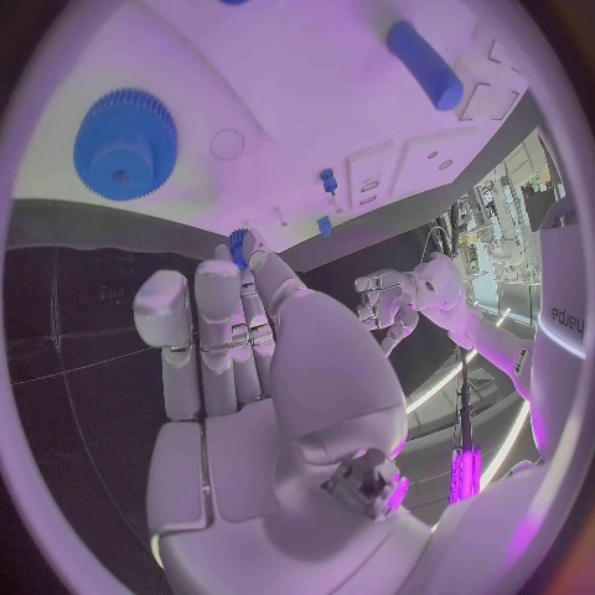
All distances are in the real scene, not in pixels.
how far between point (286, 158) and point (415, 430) They're about 377.5 cm apart.
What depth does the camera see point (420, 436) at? Depth: 208.1 cm.
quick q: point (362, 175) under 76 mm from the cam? no
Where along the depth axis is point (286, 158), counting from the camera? The camera is 12.1 cm from point (286, 158).
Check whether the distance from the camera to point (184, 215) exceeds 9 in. no
